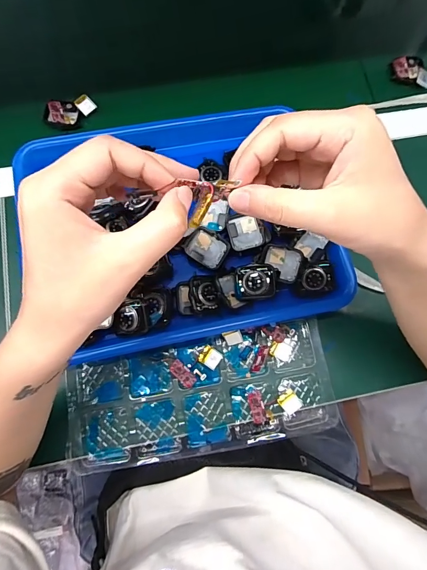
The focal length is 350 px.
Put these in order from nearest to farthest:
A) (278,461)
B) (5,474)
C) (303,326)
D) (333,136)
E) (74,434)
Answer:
1. (333,136)
2. (5,474)
3. (74,434)
4. (303,326)
5. (278,461)

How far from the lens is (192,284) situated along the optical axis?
352 mm

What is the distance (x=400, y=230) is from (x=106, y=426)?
1.024 feet

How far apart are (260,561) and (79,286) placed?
0.229m

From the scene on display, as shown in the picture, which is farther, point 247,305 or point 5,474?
point 247,305

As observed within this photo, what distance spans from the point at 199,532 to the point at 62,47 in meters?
0.682

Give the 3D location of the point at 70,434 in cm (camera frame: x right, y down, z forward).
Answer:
(-13.7, 14.3, 33.5)

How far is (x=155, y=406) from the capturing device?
1.169 feet

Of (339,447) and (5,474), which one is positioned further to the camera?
(339,447)

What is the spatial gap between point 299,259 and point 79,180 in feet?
0.804

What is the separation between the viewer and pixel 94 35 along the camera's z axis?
1.890ft

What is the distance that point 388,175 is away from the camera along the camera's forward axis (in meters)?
0.185

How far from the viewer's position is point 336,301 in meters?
0.357

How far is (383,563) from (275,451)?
0.198 m

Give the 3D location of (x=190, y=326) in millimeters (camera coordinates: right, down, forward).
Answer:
(-23, 42, 347)

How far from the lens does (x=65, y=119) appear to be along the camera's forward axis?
1.409 ft

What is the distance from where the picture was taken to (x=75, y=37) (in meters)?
0.559

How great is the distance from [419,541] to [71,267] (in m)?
0.275

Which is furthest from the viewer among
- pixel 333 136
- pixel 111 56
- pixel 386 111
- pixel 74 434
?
pixel 111 56

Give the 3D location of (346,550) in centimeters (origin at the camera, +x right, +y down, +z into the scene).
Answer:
(9.1, 18.1, 24.1)

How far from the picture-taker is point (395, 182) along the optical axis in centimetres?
18.8

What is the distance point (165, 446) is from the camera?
0.348 meters

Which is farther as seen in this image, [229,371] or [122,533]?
[122,533]
